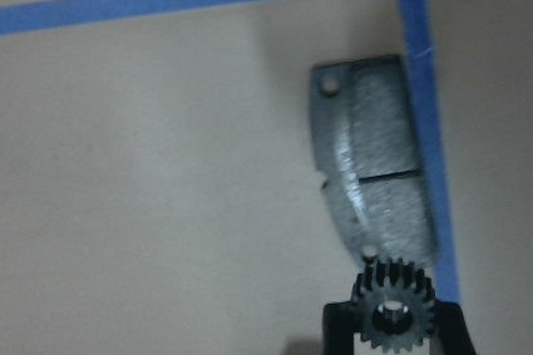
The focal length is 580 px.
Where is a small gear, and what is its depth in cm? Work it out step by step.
Location: (394, 291)
Opposite edges: (393, 261), (393, 350)
Size in pixels = 350 - 261 = 89 px
Real size: about 2.3 cm
Depth = focal length * real size / size in pixels = 580 * 2.3 / 89 = 15.0 cm
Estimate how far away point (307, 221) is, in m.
0.240
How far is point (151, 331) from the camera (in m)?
0.263
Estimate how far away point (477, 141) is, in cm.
22.6
